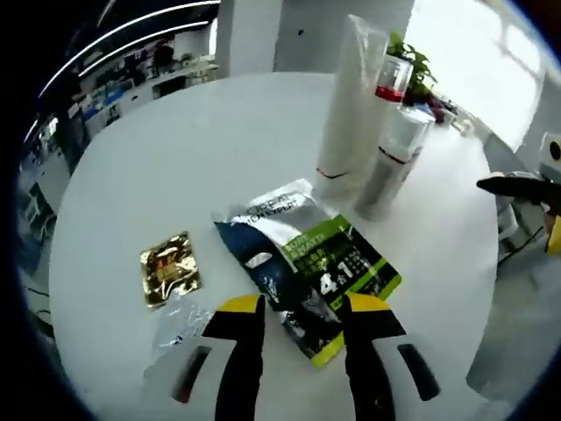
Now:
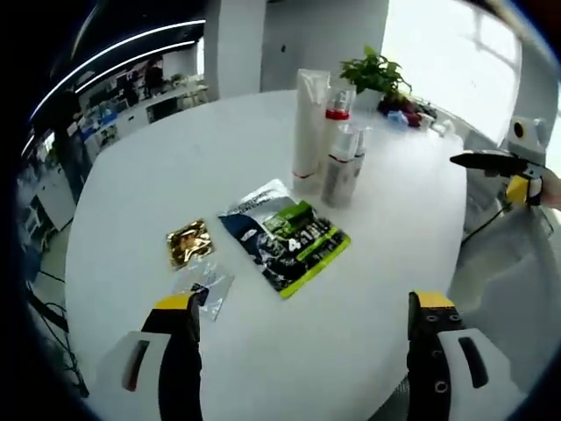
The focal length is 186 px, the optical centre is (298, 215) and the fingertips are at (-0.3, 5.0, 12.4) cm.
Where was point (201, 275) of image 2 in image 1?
[185, 325]
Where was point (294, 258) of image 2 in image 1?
[328, 305]
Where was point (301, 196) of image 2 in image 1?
[326, 203]
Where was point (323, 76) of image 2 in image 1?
[380, 35]
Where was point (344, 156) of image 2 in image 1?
[402, 154]
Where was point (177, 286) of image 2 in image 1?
[157, 336]
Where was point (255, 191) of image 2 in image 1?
[271, 192]
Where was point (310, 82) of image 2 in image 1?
[363, 40]
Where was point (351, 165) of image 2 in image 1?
[406, 167]
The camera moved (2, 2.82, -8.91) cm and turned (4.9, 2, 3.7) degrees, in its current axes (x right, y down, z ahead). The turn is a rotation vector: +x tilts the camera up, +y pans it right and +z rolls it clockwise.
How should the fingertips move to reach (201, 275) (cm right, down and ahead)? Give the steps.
Match in image 1: (185, 325)
Lens distortion: too large to triangulate
Depth by eye ≈ 18.8 cm
Right of the camera ≈ -11.3 cm
Down from the camera ≈ 7.0 cm
From the fingertips = (right, down, depth) - fingertips = (-11.3, 7.0, 18.8) - (-0.3, 5.0, 12.4) = (-11.0, 2.0, 6.4) cm
Is that point where the fingertips would close? no
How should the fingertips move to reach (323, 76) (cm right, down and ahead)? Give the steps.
Match in image 1: (380, 35)
Lens distortion: too large to triangulate
Depth by eye ≈ 18.0 cm
Right of the camera ≈ 3.0 cm
Down from the camera ≈ -17.1 cm
From the fingertips = (right, down, depth) - fingertips = (3.0, -17.1, 18.0) - (-0.3, 5.0, 12.4) = (3.3, -22.1, 5.6) cm
Is that point where the fingertips would close? no
